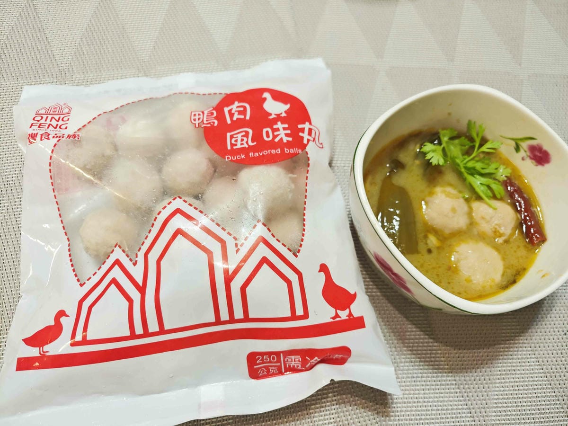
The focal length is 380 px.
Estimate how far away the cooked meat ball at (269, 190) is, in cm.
22.2
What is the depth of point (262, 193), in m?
0.206
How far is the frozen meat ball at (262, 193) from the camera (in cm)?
22.2
